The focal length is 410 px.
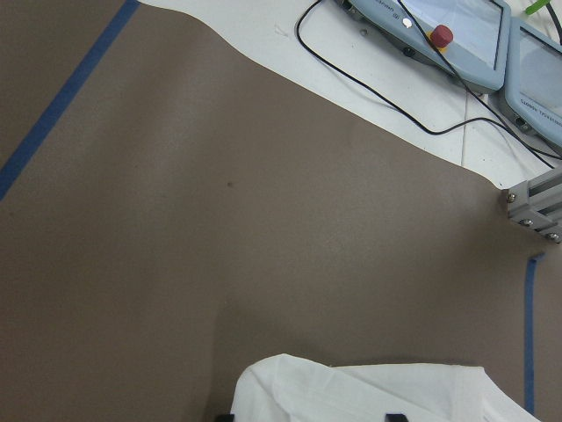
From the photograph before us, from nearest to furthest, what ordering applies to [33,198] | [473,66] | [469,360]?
[33,198], [469,360], [473,66]

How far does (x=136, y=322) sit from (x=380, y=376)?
16.4cm

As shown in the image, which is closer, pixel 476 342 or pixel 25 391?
pixel 25 391

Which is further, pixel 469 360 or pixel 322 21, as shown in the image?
pixel 322 21

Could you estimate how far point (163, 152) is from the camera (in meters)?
0.28

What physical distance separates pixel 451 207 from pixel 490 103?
1.149 feet

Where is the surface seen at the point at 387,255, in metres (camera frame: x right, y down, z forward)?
(0.082, 0.033, 0.317)

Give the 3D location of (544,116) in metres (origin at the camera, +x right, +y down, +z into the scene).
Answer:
(0.397, -0.146, 0.613)

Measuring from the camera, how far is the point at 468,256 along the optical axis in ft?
1.14

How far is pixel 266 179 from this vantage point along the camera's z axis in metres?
0.30

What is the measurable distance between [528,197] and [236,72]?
0.27 metres

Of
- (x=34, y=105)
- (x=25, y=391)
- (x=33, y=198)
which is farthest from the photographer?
(x=34, y=105)

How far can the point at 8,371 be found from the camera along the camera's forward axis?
20.4 cm

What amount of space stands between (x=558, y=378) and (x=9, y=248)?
0.41 m

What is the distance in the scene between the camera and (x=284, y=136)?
32.3 centimetres

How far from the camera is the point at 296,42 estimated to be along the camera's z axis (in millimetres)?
522

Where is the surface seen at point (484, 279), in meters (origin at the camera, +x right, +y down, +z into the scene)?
(0.171, 0.055, 0.344)

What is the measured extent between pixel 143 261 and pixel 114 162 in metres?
0.07

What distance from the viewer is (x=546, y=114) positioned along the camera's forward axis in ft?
2.03

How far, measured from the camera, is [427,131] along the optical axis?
549 millimetres

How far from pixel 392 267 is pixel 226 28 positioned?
0.35m

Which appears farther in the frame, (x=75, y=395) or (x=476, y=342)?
(x=476, y=342)

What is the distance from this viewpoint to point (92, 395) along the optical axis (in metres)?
0.21
